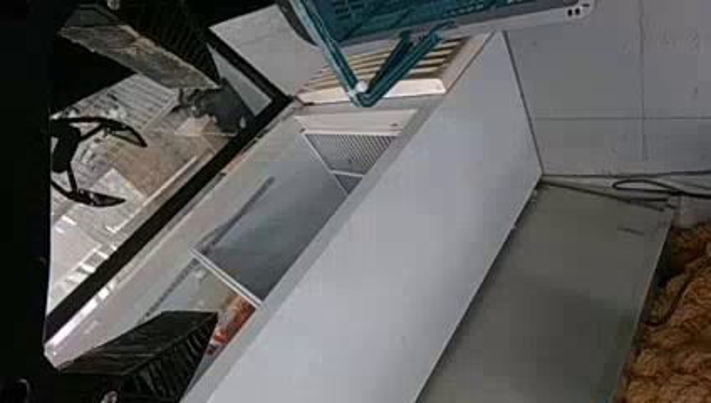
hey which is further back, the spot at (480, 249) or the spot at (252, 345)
spot at (480, 249)
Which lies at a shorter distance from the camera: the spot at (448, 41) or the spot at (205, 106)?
spot at (448, 41)
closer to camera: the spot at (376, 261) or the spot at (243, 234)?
spot at (376, 261)
